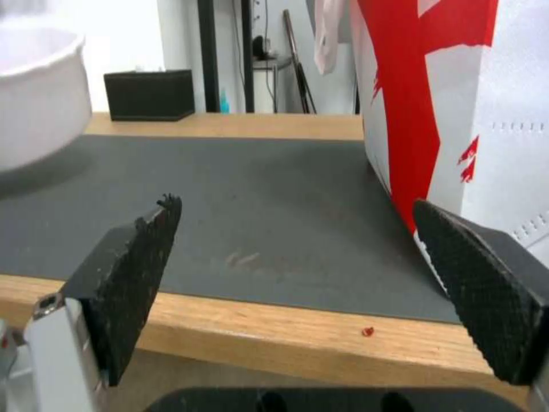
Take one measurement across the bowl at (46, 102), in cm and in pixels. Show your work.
Real size ≈ 18.1 cm
Edges: (46, 24), (46, 155)
Apparent size = 155 − 24 = 131 px
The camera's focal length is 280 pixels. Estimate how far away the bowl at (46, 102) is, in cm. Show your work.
Depth = focal length × real size / apparent size = 280 × 18.1 / 131 = 38.7 cm
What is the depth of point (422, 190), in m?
0.224
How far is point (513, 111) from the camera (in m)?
0.178
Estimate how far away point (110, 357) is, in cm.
7.6
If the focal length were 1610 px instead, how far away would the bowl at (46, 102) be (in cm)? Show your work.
Depth = focal length × real size / apparent size = 1610 × 18.1 / 131 = 222.5 cm
